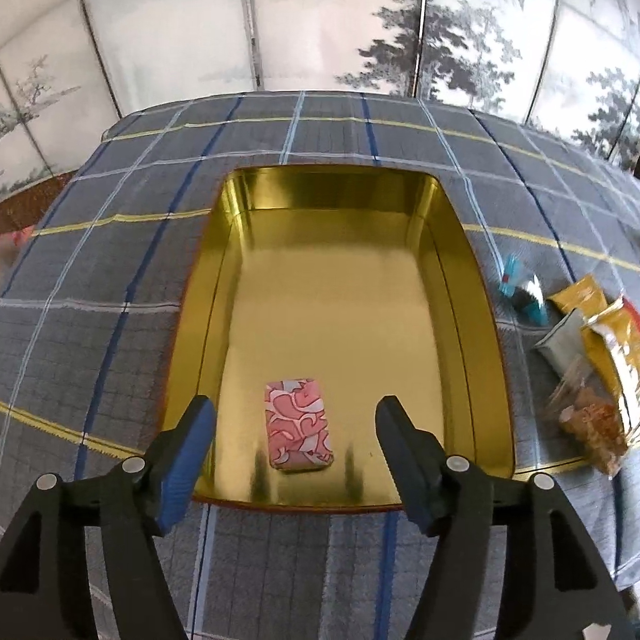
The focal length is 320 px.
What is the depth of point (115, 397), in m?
0.192
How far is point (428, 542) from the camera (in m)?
0.138
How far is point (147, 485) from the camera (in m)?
0.067
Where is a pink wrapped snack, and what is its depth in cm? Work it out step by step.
Position in the image: (298, 424)
Endpoints: (266, 430), (327, 421)
Size in pixels = sqrt((327 - 266)^2 + (430 - 421)^2) = 62 px
Real size ≈ 3.2 cm
Distance = focal length * real size / size in pixels = 320 * 3.2 / 62 = 16.5 cm
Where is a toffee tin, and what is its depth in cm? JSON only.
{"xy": [478, 299], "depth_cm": 17.1}
